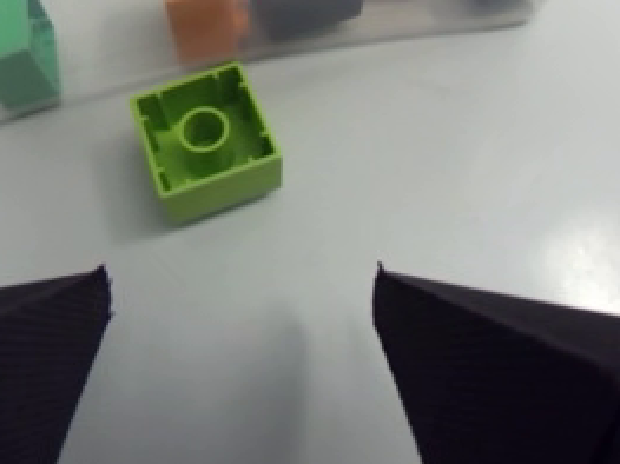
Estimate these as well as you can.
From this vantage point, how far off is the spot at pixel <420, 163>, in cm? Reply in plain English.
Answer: The spot at pixel <420, 163> sits 15.5cm from the camera.
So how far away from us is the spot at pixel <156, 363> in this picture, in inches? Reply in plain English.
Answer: The spot at pixel <156, 363> appears at a camera distance of 5.2in.
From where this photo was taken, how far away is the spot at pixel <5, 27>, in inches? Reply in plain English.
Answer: Along the camera's viewing axis, the spot at pixel <5, 27> is 4.6in out.
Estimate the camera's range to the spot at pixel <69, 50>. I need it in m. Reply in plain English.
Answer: From where the picture was taken, the spot at pixel <69, 50> is about 0.132m away.
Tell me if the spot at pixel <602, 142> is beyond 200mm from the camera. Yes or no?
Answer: No
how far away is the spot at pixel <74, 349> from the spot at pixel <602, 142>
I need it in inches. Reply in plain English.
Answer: As the crow flies, the spot at pixel <602, 142> to the spot at pixel <74, 349> is 6.5in.
